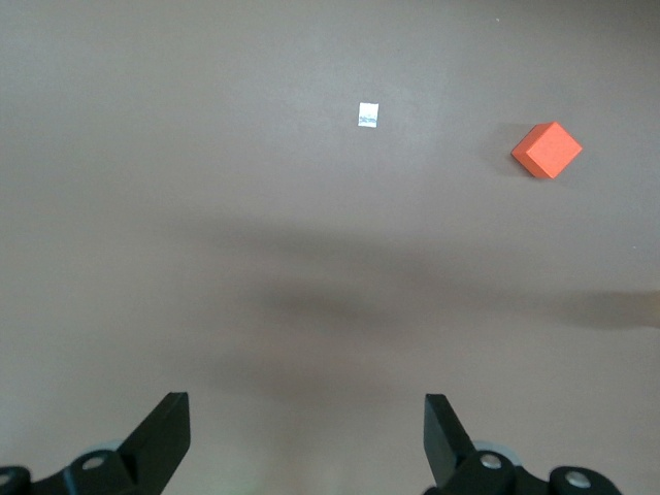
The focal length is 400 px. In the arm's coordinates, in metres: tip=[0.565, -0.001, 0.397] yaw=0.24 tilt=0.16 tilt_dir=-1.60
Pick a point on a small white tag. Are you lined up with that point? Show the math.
Small white tag: pixel (367, 119)
Where the gripper would land: (338, 225)
Error right in the picture ≈ 0.041 m
Error up in the picture ≈ 0.141 m
Picture right, in the arm's axes = (cos(yaw), sin(yaw)) = (cos(0.24), sin(0.24)) = (0.971, 0.238)
Picture up, in the arm's axes = (-sin(yaw), cos(yaw)) = (-0.238, 0.971)
Move = error right · picture right + error up · picture up = 0.041 · (0.971, 0.238) + 0.141 · (-0.238, 0.971) = (0.006, 0.147) m
New position = tip + move = (0.565, -0.001) + (0.006, 0.147) = (0.571, 0.146) m
Length of the move = √(0.006² + 0.147²) = 0.147 m
Lined up (within 0.02 m)? 0.147 ≥ 0.02, so no
